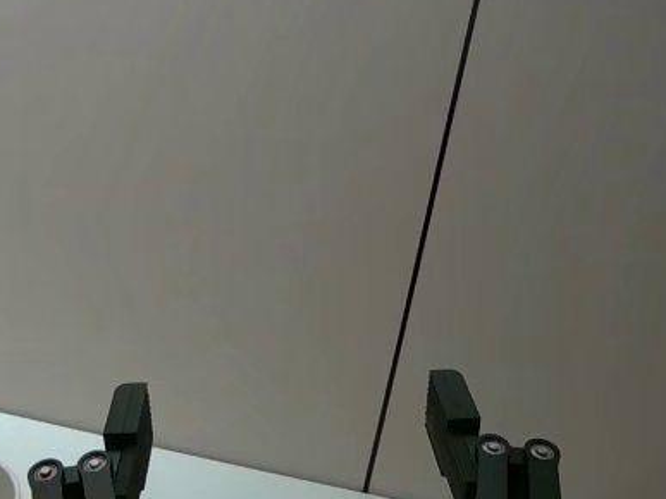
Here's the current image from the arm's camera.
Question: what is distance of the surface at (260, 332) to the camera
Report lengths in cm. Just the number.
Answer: 53.9

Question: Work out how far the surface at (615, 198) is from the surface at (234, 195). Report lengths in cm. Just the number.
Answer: 27.1

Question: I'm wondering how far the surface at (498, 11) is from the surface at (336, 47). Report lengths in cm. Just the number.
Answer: 11.1

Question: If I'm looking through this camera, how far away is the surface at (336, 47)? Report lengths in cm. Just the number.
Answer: 47.0

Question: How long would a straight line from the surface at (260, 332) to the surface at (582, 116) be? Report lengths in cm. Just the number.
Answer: 28.5

